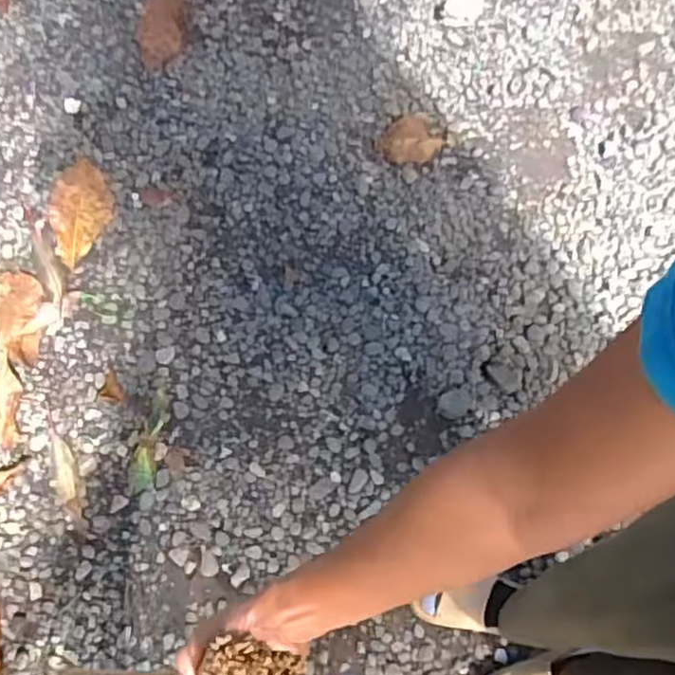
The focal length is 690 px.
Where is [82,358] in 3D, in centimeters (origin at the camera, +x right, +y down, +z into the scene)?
(-50.1, 4.7, 133.1)

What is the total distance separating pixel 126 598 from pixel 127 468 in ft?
0.79

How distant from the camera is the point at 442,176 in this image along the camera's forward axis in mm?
1523

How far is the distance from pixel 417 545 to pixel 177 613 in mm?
909

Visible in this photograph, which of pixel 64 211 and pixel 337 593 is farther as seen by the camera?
pixel 64 211

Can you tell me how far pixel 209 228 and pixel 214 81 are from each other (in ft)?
1.12

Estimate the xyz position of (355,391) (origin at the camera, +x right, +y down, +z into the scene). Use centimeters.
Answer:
(2.9, 11.2, 135.3)

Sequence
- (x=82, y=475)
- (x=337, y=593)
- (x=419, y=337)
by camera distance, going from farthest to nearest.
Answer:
(x=419, y=337) → (x=82, y=475) → (x=337, y=593)

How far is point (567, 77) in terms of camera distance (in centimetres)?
161.9

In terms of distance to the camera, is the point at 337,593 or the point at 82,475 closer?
the point at 337,593

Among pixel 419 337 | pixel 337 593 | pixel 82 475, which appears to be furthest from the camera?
pixel 419 337

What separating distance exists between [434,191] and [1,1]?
1037 millimetres

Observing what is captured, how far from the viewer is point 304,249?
1.45 meters

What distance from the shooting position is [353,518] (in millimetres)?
1251

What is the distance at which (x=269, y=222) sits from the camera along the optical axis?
57.84 inches

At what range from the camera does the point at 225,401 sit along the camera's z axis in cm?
132.6

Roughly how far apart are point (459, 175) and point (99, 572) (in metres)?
1.06

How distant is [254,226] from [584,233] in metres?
0.66

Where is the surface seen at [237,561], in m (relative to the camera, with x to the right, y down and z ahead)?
(-0.185, 0.414, 1.210)

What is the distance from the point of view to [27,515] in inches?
47.54

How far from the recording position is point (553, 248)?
4.888 ft

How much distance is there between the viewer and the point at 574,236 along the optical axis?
150.4cm

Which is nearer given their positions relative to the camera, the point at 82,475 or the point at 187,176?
the point at 82,475
